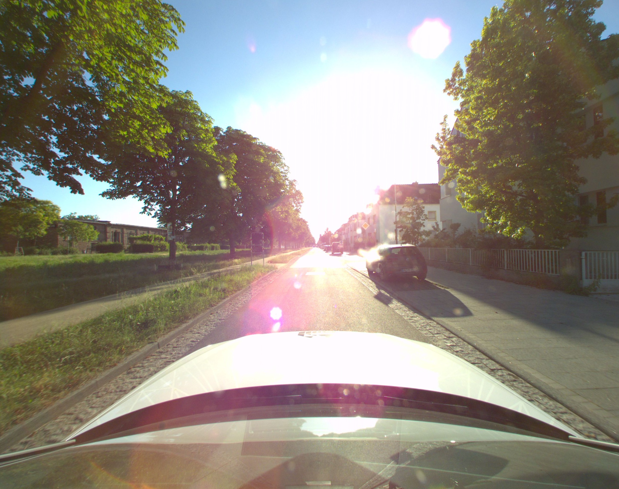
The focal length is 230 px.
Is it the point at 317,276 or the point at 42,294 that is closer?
the point at 42,294

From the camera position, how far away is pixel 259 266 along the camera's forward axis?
13.6 m

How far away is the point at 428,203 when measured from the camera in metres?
35.5

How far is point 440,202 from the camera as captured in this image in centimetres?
1768

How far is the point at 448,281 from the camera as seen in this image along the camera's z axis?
28.1 feet

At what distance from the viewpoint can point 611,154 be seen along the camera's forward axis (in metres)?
6.88

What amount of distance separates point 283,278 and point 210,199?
1171 cm

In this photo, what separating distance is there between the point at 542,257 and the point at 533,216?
231 cm

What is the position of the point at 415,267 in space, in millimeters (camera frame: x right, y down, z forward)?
(3877, 920, 8818)

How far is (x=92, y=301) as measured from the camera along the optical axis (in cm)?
571

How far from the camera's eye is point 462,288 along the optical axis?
7180 mm

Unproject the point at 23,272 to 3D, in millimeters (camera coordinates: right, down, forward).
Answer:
(-13151, 1308, 10486)

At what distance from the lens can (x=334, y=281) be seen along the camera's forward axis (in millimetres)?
9293

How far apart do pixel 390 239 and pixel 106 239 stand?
2331 inches

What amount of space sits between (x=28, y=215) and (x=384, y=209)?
5362 cm

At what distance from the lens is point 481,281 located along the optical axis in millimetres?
8203

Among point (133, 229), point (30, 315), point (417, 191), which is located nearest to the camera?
point (30, 315)

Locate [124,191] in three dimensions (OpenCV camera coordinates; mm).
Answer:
(-10124, -2739, 12396)

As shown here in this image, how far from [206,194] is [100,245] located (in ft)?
142

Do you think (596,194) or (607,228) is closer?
(607,228)

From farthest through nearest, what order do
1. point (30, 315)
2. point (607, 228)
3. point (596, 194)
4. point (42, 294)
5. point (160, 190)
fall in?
point (160, 190) → point (596, 194) → point (607, 228) → point (42, 294) → point (30, 315)

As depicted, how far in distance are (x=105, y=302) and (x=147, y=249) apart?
48.1m

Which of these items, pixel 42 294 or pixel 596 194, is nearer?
pixel 42 294
